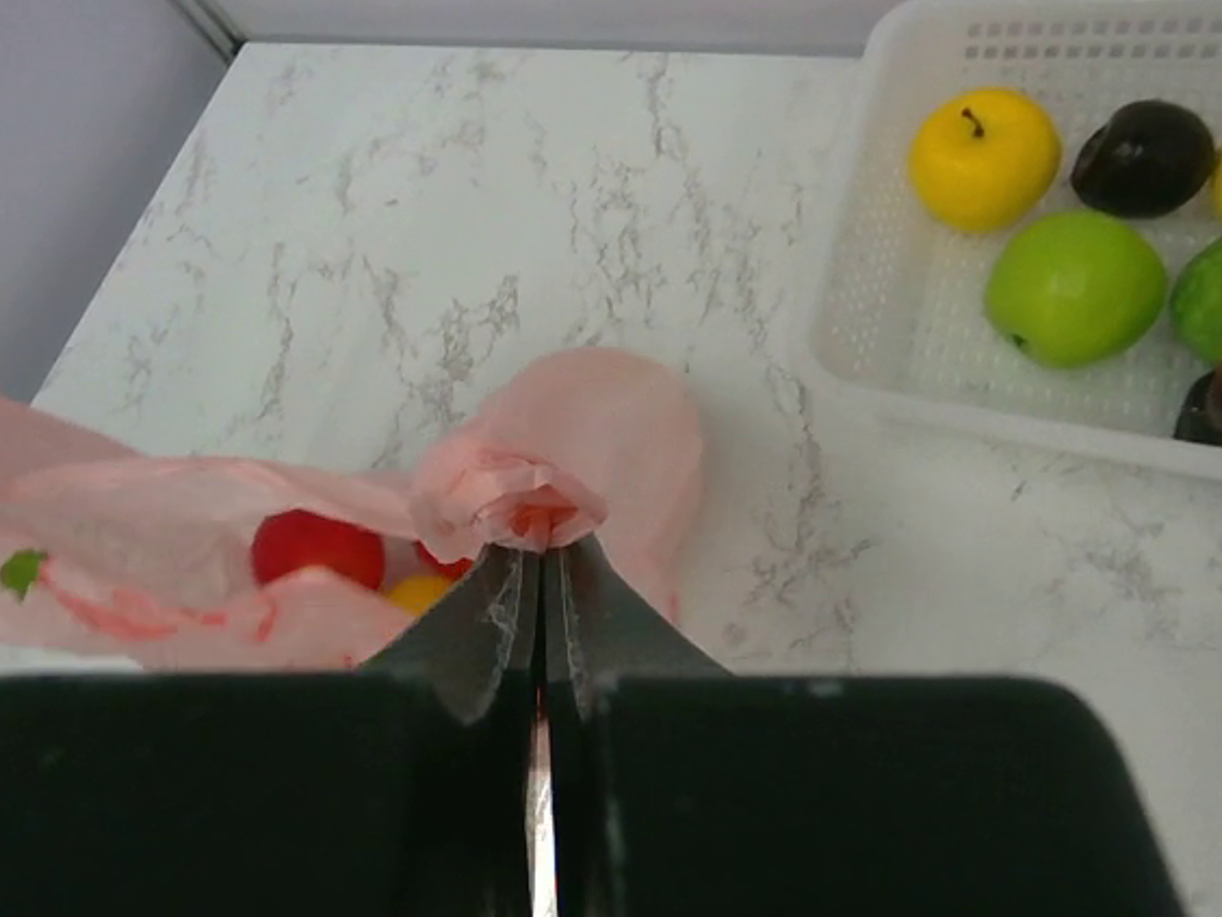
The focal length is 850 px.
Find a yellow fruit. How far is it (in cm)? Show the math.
Pixel: (984, 155)
Edge pixels: (936, 110), (1030, 205)
Size in pixels = sqrt((1030 - 936)^2 + (205 - 110)^2) = 134 px
Physical size: about 7.6 cm
Depth = focal length * physical size / size in pixels = 850 * 7.6 / 134 = 48.2 cm
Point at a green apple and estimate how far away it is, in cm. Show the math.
Pixel: (1075, 289)
Edge pixels: (1019, 232), (1131, 344)
Size in pixels = sqrt((1131 - 1019)^2 + (344 - 232)^2) = 158 px
Physical size: about 7.7 cm
Depth = focal length * physical size / size in pixels = 850 * 7.7 / 158 = 41.4 cm
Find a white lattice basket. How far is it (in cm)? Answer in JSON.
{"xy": [898, 339], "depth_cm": 51.0}
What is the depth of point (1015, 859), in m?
0.03
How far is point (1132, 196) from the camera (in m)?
0.46
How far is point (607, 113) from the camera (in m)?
0.67
